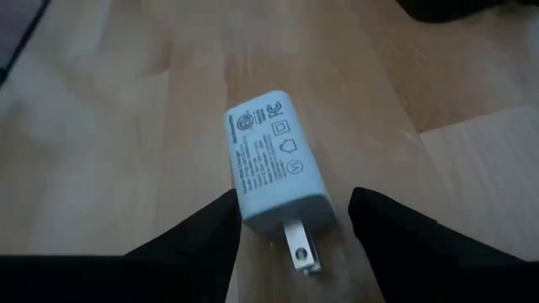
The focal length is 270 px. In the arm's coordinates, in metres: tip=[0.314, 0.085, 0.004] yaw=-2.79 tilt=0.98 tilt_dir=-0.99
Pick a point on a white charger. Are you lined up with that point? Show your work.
White charger: at (283, 197)
Where the gripper would land if lowered vertically: (298, 198)
Gap right in the picture ≈ 0.005 m (as if seen from straight overhead; perspective puts the point's pixel left of the landing spot)
Gap up in the picture ≈ -0.016 m
Picture right, in the arm's axes = (cos(yaw), sin(yaw)) = (cos(-2.79), sin(-2.79)) = (-0.939, -0.344)
Picture up, in the arm's axes = (-sin(yaw), cos(yaw)) = (0.344, -0.939)
Move = gap right * picture right + gap up * picture up = 0.005 * (-0.939, -0.344) + (-0.016) * (0.344, -0.939) = (-0.010, 0.013) m
Goal = tip + move = (0.314, 0.085) + (-0.010, 0.013) = (0.304, 0.098) m
Length of the move = sqrt((-0.010)^2 + 0.013^2) = 0.016 m
Lined up (within 0.02 m)? 0.016 < 0.02, so yes
